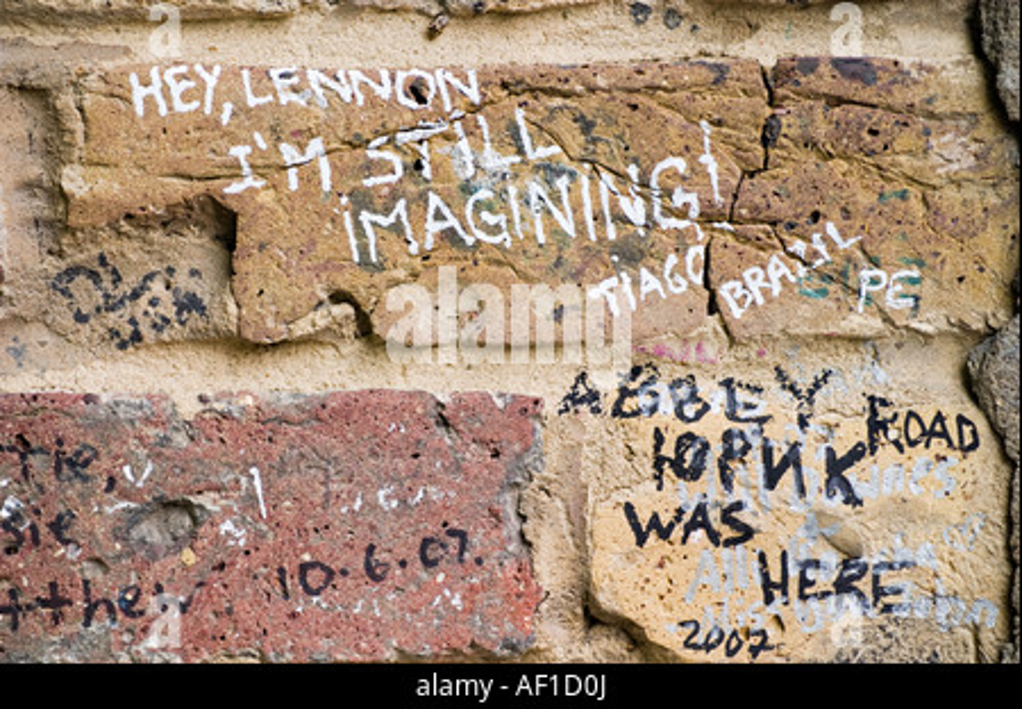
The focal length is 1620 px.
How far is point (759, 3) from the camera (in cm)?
38.2
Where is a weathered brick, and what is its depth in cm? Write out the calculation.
Position in the image: (555, 180)
Opposite edges: (71, 167), (1011, 214)
Span in the image = √((1011 - 71)² + (214 - 167)²) = 941 px
Physical span ≈ 22.0 cm
Depth = focal length × physical span / span in the image = 1620 × 22.0 / 941 = 37.9 cm
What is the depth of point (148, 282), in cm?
37.4
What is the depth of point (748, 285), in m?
0.381
